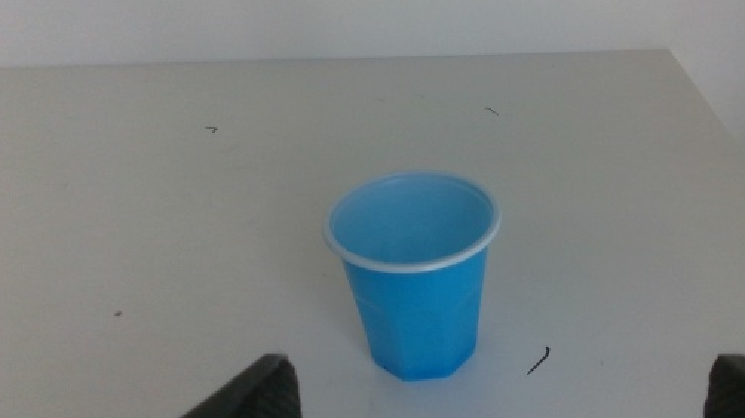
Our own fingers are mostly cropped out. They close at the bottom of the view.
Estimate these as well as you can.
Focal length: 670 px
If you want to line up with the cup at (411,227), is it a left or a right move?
Left
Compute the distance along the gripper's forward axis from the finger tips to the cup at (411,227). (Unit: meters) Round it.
About 0.20 m
